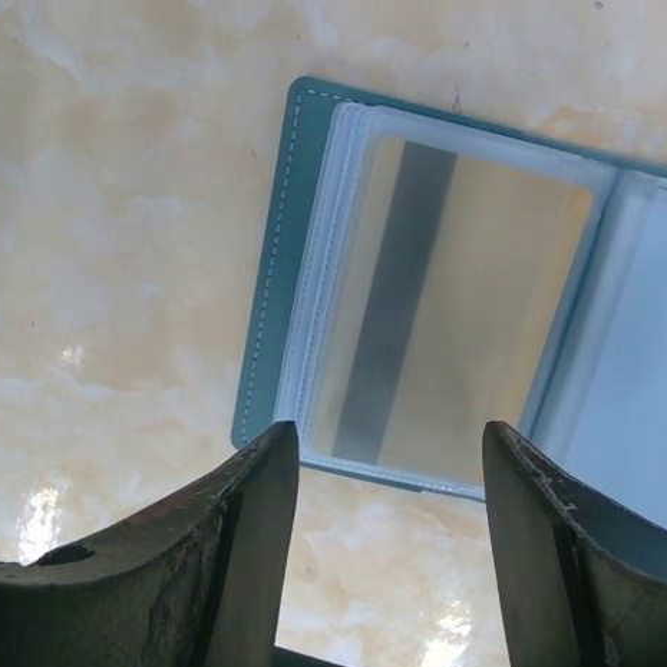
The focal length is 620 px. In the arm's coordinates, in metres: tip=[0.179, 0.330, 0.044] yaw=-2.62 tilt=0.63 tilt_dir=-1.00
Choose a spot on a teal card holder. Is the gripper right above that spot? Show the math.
Teal card holder: at (601, 330)
Spot straight below the gripper: (395, 397)
Error right in the picture ≈ 0.056 m
Error up in the picture ≈ 0.021 m
Picture right, in the arm's axes = (cos(yaw), sin(yaw)) = (cos(-2.62), sin(-2.62)) = (-0.867, -0.498)
Picture up, in the arm's axes = (-sin(yaw), cos(yaw)) = (0.498, -0.867)
Move = error right · picture right + error up · picture up = 0.056 · (-0.867, -0.498) + 0.021 · (0.498, -0.867) = (-0.038, -0.046) m
New position = tip + move = (0.179, 0.330) + (-0.038, -0.046) = (0.141, 0.284) m
Distance to move = √((-0.038)² + (-0.046)²) = 0.060 m
Lined up (within 0.02 m)? 0.060 ≥ 0.02, so no
